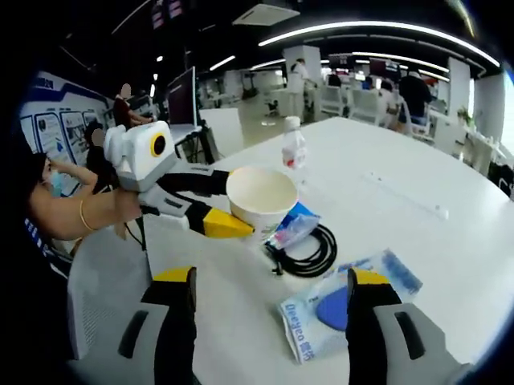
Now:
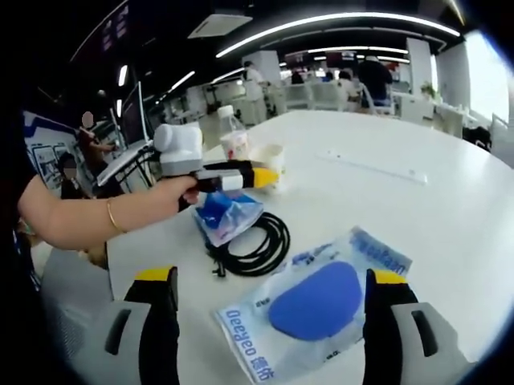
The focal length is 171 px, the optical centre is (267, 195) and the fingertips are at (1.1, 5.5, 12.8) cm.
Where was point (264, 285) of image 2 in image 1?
[316, 286]
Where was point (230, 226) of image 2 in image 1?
[292, 233]
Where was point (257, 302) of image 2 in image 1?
[309, 299]
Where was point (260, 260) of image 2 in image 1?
[312, 265]
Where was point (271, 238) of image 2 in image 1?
[322, 248]
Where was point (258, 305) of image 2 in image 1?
[309, 302]
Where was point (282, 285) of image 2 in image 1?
[329, 287]
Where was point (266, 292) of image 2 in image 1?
[316, 291]
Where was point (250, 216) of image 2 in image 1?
[309, 227]
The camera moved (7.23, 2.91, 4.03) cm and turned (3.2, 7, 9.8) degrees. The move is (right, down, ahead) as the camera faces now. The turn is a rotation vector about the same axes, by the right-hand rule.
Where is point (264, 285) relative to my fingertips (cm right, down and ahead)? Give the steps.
Match in image 1: (316, 286)
Lens distortion: too large to triangulate
Estimated depth ≈ 18.0 cm
Right of the camera ≈ -0.3 cm
Down from the camera ≈ 10.5 cm
Offset = (right, down, depth) − fingertips = (-0.3, 10.5, 18.0) − (1.1, 5.5, 12.8) = (-1.4, 5.0, 5.2) cm
Between the fingers? no
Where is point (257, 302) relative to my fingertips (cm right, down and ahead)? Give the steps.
Match in image 1: (309, 299)
Lens distortion: too large to triangulate
Estimated depth ≈ 16.3 cm
Right of the camera ≈ -1.1 cm
Down from the camera ≈ 12.0 cm
Offset = (right, down, depth) − fingertips = (-1.1, 12.0, 16.3) − (1.1, 5.5, 12.8) = (-2.2, 6.5, 3.5) cm
Between the fingers? no
